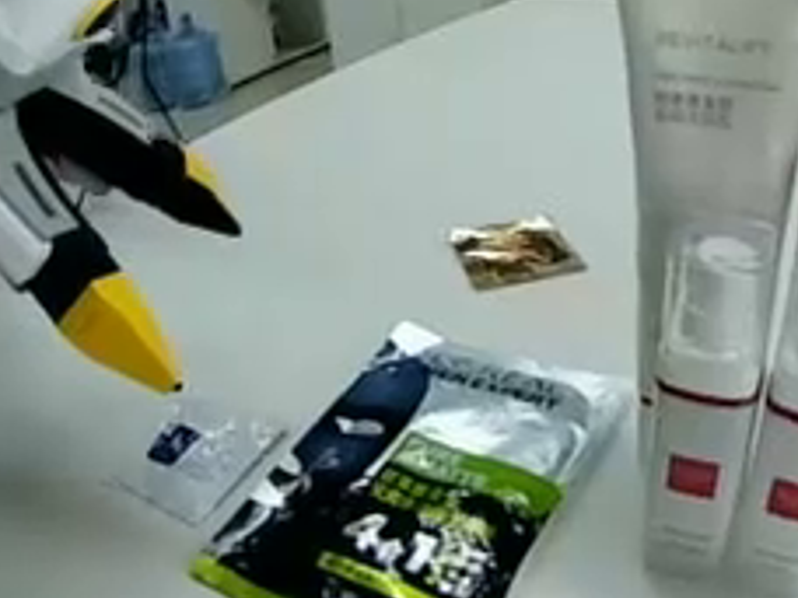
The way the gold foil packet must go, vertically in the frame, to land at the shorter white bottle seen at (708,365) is down.
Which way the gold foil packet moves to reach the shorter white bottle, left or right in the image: right.
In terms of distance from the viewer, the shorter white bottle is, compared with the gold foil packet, closer.
